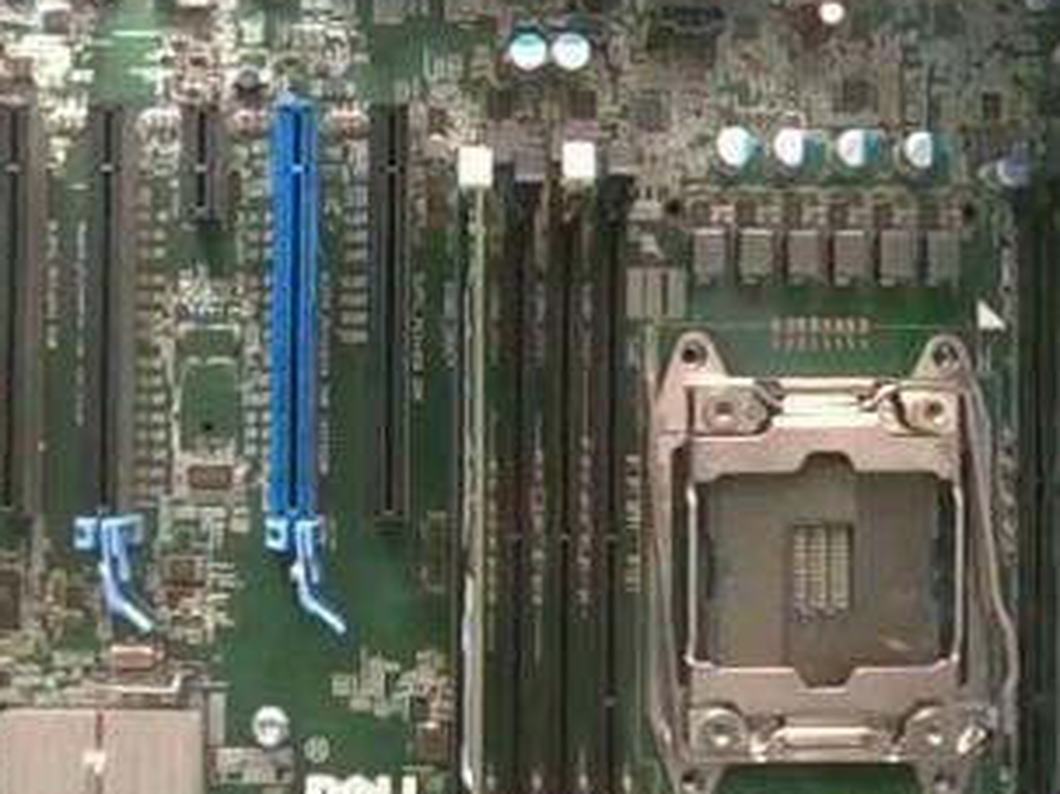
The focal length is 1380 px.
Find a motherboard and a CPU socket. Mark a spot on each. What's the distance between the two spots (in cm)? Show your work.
Motherboard: pixel (449, 407), depth ≈ 30.8 cm
CPU socket: pixel (816, 519), depth ≈ 30.5 cm
Offset in the image plane ≈ 8.5 cm
Depth offset = 30.8 - 30.5 = 0.3 cm
Distance = sqrt(offset in the image plane^2 + depth offset^2) = sqrt(8.5^2 + 0.3^2) = 8.5 cm
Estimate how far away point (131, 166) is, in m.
0.302
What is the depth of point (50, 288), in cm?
30.8
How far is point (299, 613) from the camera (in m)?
0.307
